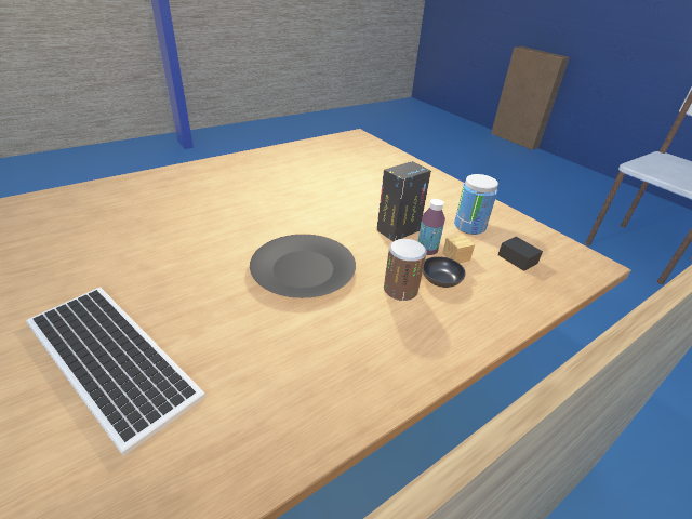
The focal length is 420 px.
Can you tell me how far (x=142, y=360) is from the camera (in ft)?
2.244

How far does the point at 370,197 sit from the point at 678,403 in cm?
133.0

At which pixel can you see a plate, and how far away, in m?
[303,266], 0.930 m

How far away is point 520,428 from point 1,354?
31.95 inches

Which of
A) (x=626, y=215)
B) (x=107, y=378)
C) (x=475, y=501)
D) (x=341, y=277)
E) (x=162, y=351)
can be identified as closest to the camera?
(x=475, y=501)

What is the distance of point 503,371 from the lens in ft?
5.089

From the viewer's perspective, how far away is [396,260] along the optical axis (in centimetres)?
80.7

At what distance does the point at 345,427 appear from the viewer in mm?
626

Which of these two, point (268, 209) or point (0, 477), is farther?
point (268, 209)

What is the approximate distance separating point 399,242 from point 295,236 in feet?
0.923

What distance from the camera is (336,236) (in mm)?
1043

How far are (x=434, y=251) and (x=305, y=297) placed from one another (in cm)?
35.0

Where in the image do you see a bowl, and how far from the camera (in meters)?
(443, 271), 0.942 meters

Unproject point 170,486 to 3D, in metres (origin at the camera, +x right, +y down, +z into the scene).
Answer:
(-0.230, 0.296, 0.546)

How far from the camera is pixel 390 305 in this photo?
849 mm

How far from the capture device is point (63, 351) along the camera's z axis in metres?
0.689

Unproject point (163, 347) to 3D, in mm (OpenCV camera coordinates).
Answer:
(-318, 154, 729)

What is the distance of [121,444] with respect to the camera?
57.2cm

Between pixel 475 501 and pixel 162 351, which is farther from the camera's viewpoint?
pixel 162 351

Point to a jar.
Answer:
[476,203]

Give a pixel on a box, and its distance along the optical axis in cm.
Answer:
(402, 200), 97.3 cm
